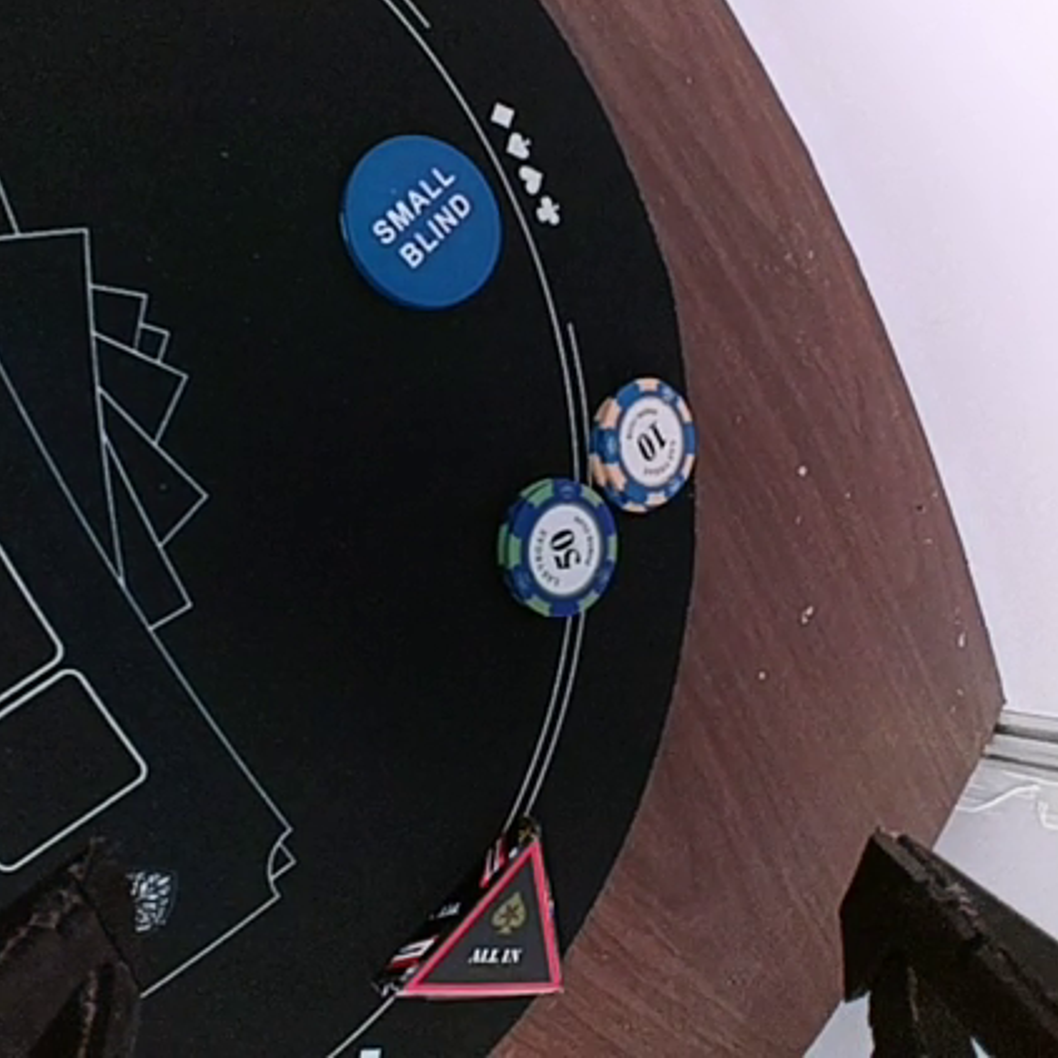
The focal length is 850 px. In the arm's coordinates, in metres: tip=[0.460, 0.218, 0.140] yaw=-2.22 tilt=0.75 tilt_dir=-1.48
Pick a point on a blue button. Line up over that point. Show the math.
Blue button: at (419, 219)
Where the gripper would land: (211, 707)
Offset right in the picture: about 0.054 m
Offset up in the picture: about 0.125 m
Picture right, in the arm's axes = (cos(yaw), sin(yaw)) = (cos(-2.22), sin(-2.22)) = (-0.605, -0.797)
Picture up, in the arm's axes = (-sin(yaw), cos(yaw)) = (0.797, -0.605)
Move = offset right * picture right + offset up * picture up = 0.054 * (-0.605, -0.797) + 0.125 * (0.797, -0.605) = (0.067, -0.119) m
Goal = tip + move = (0.460, 0.218) + (0.067, -0.119) = (0.527, 0.099) m
Distance to move = sqrt(0.067^2 + (-0.119)^2) = 0.137 m
Already lined up (within 0.02 m)? 0.137 >= 0.02, so no
